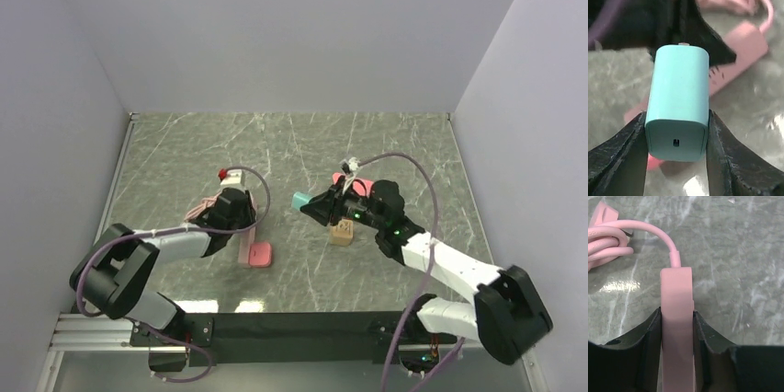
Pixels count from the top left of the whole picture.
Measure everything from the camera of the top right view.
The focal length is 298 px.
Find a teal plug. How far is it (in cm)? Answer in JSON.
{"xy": [678, 92], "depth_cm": 12.7}
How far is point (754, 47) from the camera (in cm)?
36.3
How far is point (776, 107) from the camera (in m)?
0.337
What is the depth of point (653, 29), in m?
0.291
